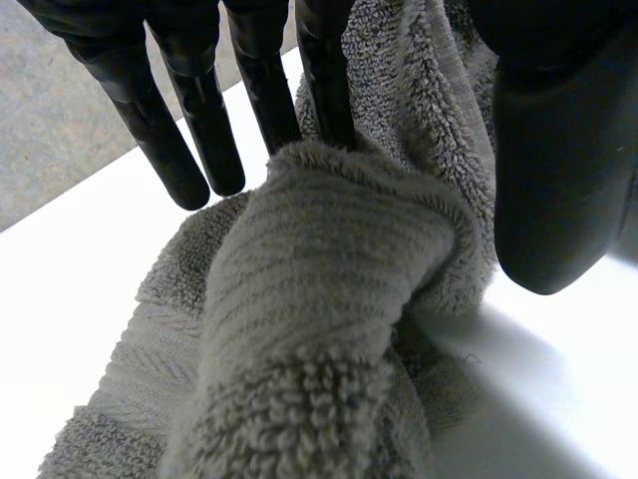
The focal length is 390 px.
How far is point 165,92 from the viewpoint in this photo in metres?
0.613

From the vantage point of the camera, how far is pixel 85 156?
1.977ft

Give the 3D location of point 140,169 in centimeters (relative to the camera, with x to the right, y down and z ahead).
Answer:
(-23.7, -9.7, 51.2)

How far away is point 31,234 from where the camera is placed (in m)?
0.506

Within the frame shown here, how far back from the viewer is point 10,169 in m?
0.567

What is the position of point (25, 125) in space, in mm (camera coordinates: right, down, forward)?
(-421, -168, 554)

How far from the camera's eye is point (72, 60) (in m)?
0.547

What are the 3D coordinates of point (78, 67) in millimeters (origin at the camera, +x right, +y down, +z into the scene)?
(-345, -250, 553)

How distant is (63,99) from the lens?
561 mm

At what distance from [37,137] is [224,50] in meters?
0.308

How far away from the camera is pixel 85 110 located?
1.897 ft

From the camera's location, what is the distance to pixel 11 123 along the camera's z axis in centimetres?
54.6

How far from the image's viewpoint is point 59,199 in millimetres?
590
